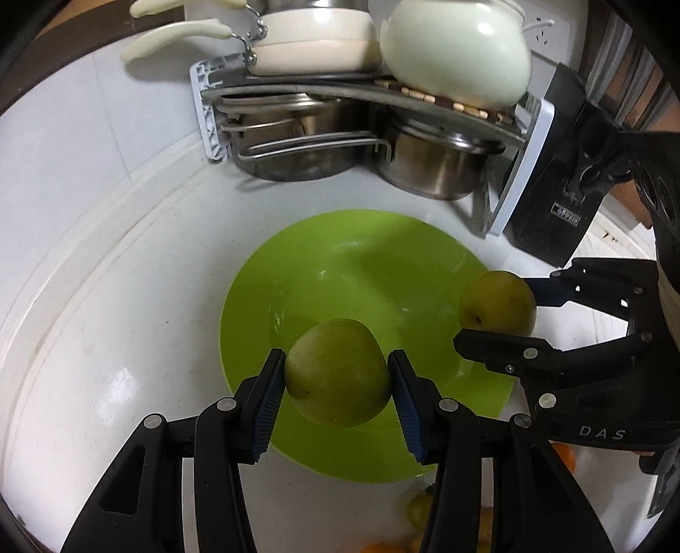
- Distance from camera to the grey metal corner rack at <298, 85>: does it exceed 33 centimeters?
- No
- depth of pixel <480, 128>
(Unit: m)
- 0.168 meters
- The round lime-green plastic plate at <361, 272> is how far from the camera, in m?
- 0.216 meters
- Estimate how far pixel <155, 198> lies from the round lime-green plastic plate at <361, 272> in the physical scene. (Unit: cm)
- 29.4 centimeters
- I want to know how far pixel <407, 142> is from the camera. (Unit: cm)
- 24.9 centimeters
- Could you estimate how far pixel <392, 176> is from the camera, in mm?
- 297 millimeters
